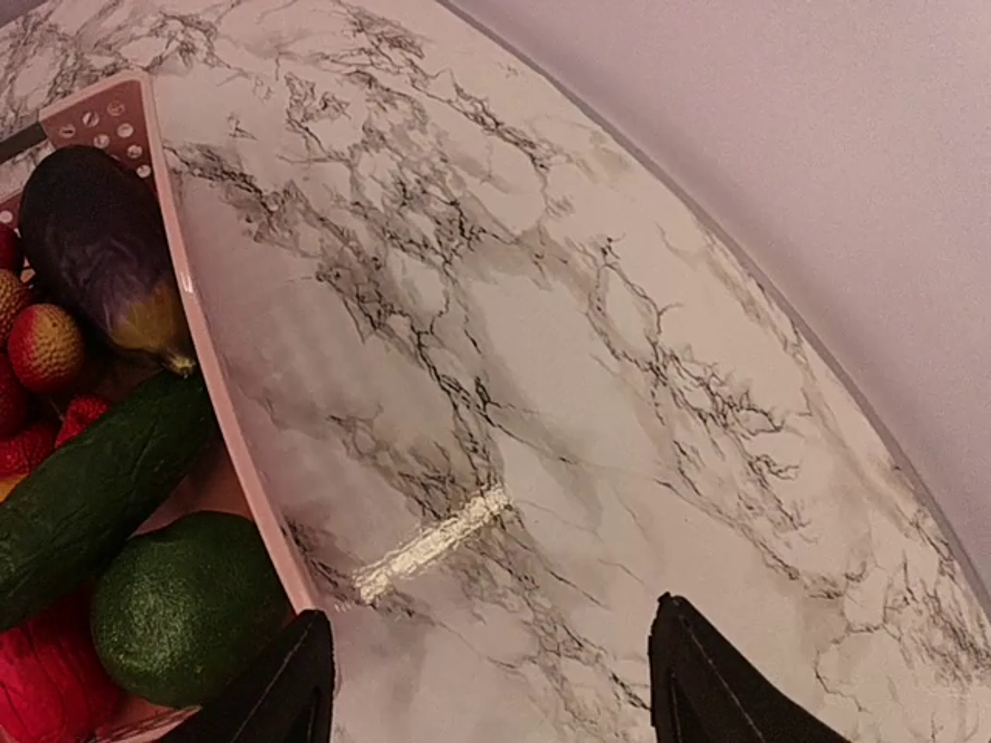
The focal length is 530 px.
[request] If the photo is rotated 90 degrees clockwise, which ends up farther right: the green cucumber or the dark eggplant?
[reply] The dark eggplant
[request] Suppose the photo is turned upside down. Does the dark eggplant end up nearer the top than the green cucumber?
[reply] No
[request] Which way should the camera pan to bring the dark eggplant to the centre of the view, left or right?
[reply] Left
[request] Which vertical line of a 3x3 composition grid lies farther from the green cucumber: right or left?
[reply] Right
